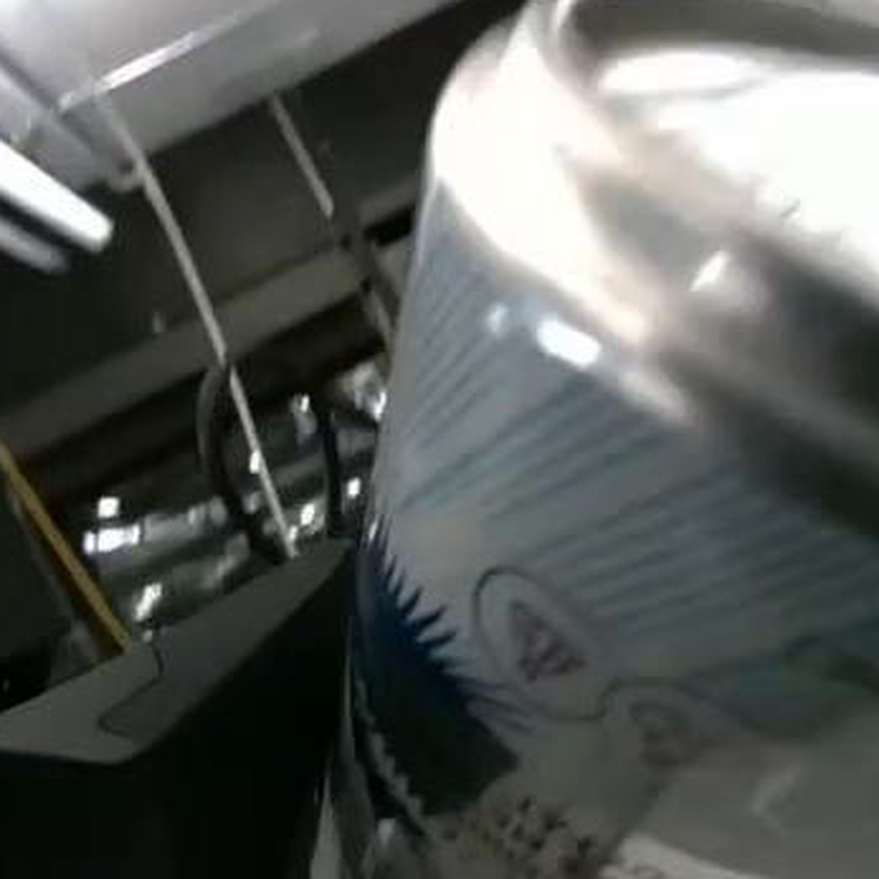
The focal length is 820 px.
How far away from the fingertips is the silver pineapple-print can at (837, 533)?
0.06m.
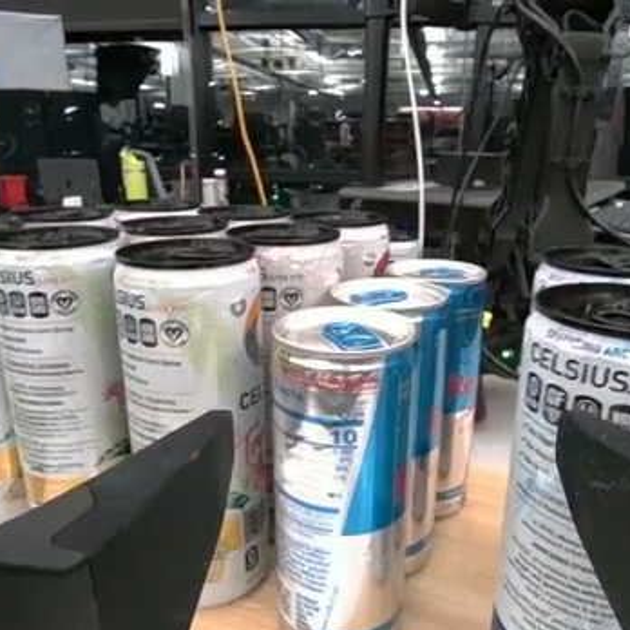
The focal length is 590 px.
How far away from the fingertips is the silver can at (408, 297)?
0.15m.
